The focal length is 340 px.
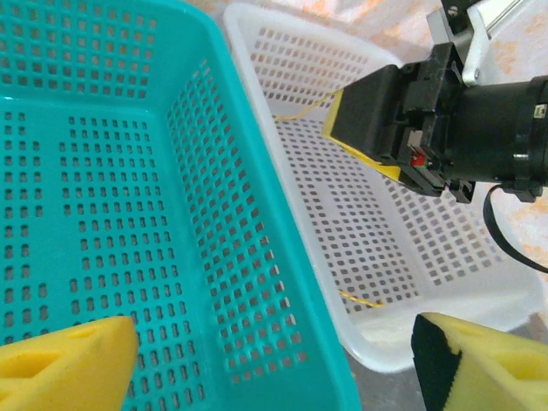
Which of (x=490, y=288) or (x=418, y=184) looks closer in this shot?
(x=418, y=184)

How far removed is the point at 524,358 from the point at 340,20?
44.8 cm

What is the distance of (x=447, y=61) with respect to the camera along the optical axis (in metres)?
0.18

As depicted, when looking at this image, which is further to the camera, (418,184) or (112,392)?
(418,184)

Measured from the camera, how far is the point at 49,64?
0.28 m

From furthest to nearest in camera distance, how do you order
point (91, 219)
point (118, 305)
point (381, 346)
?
point (91, 219) → point (118, 305) → point (381, 346)

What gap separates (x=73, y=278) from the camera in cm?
23.7

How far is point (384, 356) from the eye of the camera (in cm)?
20.1

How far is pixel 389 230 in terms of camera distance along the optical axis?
42.3cm

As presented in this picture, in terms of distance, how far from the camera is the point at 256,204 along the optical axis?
0.762 feet

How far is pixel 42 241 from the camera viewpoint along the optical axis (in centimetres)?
23.9

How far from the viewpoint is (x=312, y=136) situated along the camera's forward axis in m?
0.45

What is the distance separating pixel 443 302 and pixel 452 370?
32.5 cm

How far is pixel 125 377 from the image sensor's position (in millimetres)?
88

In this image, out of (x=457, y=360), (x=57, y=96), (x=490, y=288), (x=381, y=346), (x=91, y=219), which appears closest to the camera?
(x=457, y=360)

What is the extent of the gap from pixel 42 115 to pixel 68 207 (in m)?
0.09

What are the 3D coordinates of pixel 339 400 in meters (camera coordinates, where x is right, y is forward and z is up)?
(0.034, 0.175, -0.100)

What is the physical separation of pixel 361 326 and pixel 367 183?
200 millimetres

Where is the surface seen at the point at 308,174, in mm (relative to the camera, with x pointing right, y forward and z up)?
(41, 404, 36)

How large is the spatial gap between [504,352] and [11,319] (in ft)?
0.85

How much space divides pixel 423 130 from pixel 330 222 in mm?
206

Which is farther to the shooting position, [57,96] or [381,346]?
[57,96]

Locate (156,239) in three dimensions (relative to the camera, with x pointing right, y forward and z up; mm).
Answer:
(-98, 284, -28)
